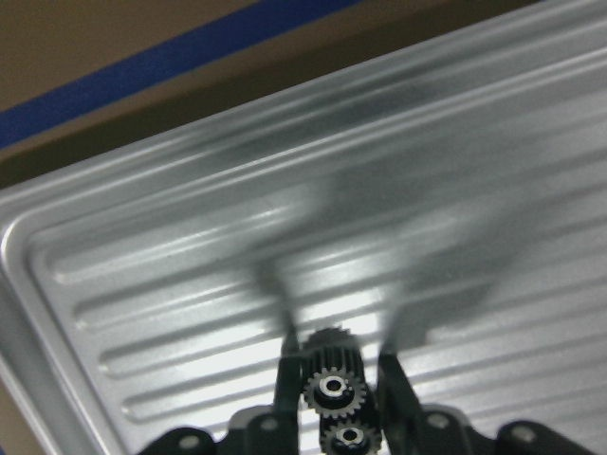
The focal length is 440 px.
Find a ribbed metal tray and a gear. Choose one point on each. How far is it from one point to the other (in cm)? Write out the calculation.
Ribbed metal tray: at (410, 198), depth ≈ 13.5 cm
Gear: at (348, 436), depth ≈ 14.7 cm
Gap in the image plane ≈ 8.0 cm
Depth gap = 14.7 − 13.5 = 1.2 cm
Straight-line distance = √(gap in the image plane² + depth gap²) = √(8.0² + 1.2²) = 8.1 cm
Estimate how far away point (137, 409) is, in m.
0.16
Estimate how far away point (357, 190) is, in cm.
13.5
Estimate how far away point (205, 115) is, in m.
0.13
